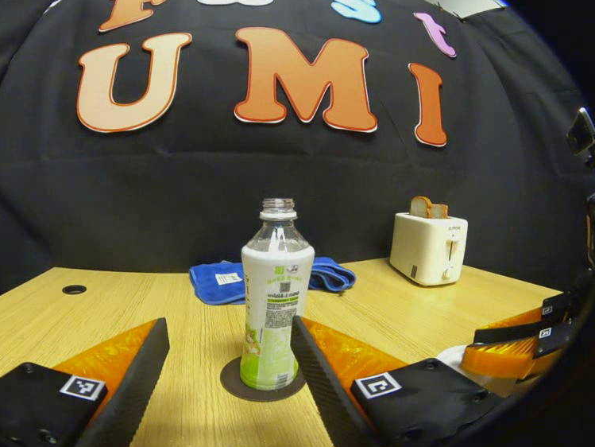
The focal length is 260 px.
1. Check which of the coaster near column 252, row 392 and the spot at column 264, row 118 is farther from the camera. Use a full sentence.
Out of the coaster near column 252, row 392 and the spot at column 264, row 118, the one further from the camera is the spot at column 264, row 118.
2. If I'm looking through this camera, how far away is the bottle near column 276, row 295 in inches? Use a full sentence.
Looking through the camera, the bottle near column 276, row 295 is about 7in away.
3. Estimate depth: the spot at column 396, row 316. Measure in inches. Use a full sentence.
Seen from the camera, the spot at column 396, row 316 lies at a depth of 15in.
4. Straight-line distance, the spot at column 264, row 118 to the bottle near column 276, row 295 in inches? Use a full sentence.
As the crow flies, the spot at column 264, row 118 to the bottle near column 276, row 295 is 16in.
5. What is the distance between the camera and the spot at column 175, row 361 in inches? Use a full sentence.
The distance between the camera and the spot at column 175, row 361 comes out to 9in.
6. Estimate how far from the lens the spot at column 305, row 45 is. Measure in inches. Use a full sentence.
Seen from the camera, the spot at column 305, row 45 lies at a depth of 18in.
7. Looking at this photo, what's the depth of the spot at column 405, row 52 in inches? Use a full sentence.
The spot at column 405, row 52 sits 21in from the camera.
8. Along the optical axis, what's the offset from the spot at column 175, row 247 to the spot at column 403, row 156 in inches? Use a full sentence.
How much farther the spot at column 403, row 156 is than the spot at column 175, row 247 from the camera: 4in.
